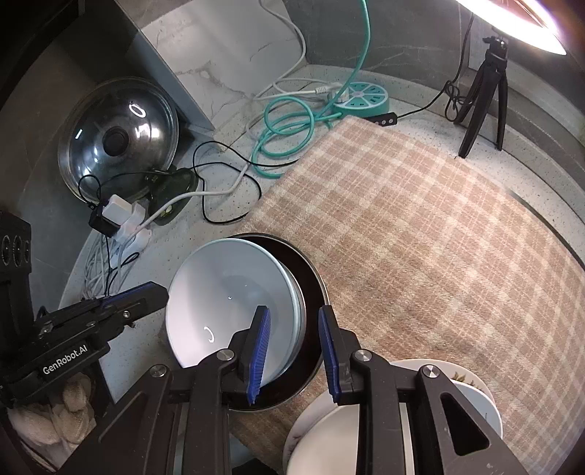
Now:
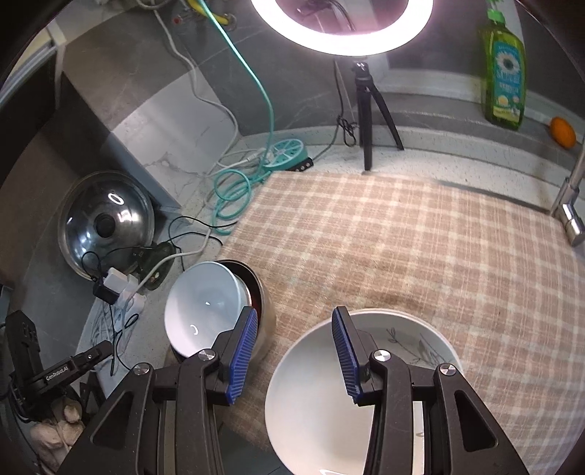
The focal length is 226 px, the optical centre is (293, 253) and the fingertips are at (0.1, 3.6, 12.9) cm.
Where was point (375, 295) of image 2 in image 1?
[451, 337]
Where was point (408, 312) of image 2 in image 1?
[473, 366]
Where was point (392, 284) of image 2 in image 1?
[472, 329]
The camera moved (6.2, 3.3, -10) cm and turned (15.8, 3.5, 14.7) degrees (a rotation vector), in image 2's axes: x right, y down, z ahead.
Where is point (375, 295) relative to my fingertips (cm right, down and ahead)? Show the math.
In image 1: (451, 337)
Lens distortion: too large to triangulate
Depth by eye ≈ 25.0 cm
Right of the camera ≈ 9.5 cm
Down from the camera ≈ 4.9 cm
From the fingertips = (right, down, depth) - fingertips = (9.5, 4.9, 25.0) - (0.1, 3.6, 12.9) = (9.4, 1.3, 12.1) cm
Between the fingers? no
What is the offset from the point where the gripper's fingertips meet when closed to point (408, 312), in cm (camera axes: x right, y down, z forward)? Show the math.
In image 1: (473, 366)
Lens distortion: too large to triangulate
Depth by eye ≈ 22.6 cm
Right of the camera ≈ 12.9 cm
Down from the camera ≈ 6.6 cm
From the fingertips = (right, down, depth) - fingertips = (12.9, 6.6, 22.6) - (0.1, 3.6, 12.9) = (12.8, 3.0, 9.7) cm
Between the fingers? no
